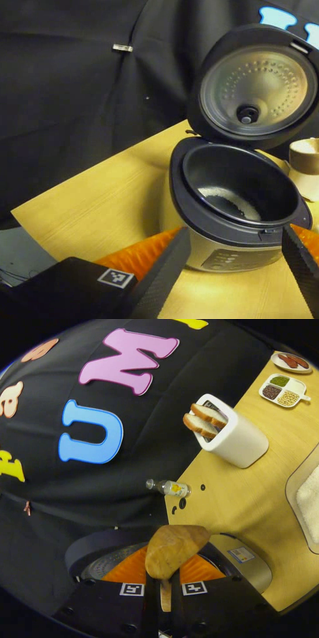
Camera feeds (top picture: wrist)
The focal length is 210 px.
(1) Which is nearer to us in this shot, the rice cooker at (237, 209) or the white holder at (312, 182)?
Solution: The rice cooker is in front.
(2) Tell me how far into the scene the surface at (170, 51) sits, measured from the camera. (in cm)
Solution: 78.6 centimetres, roughly.
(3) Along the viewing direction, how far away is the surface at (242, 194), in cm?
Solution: 39.2 centimetres.
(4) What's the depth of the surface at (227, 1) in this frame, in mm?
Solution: About 614 millimetres from the camera.
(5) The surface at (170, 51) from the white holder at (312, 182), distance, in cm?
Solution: Around 79.1 centimetres.
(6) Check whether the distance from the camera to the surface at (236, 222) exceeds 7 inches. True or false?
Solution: true
